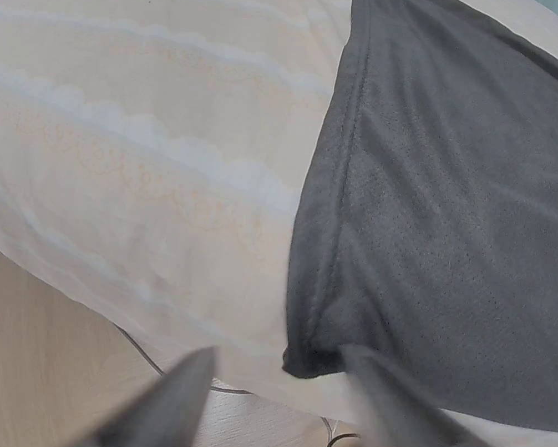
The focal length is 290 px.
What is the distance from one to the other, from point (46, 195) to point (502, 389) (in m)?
0.220

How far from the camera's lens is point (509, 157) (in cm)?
13.6

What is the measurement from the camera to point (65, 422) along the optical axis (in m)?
0.378

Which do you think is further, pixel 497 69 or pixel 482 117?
pixel 497 69

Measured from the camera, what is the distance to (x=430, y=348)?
92 mm

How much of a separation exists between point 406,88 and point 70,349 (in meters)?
0.608

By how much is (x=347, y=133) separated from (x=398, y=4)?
0.676ft

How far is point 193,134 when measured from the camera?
0.123 m

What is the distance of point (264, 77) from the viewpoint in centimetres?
14.8

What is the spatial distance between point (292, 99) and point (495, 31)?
0.317 metres

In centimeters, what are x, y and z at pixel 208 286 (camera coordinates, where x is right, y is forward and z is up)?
(-2.8, 11.2, -2.5)

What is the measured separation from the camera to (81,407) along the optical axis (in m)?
0.390

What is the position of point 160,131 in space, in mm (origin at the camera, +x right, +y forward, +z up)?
(-54, 122, 42)

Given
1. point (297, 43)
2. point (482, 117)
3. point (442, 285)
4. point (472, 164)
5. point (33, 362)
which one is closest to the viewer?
point (442, 285)

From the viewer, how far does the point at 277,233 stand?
0.110 metres

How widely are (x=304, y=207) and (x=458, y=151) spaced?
9.2 cm

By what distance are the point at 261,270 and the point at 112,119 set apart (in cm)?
10.1

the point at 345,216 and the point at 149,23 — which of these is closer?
the point at 345,216

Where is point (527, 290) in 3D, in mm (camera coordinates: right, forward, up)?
(109, 102, -31)

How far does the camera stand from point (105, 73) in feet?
0.446

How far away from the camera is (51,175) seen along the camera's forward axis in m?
0.117

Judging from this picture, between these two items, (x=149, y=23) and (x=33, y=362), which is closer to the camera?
(x=149, y=23)

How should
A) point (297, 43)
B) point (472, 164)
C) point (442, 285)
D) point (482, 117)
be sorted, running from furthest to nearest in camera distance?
point (297, 43) → point (482, 117) → point (472, 164) → point (442, 285)
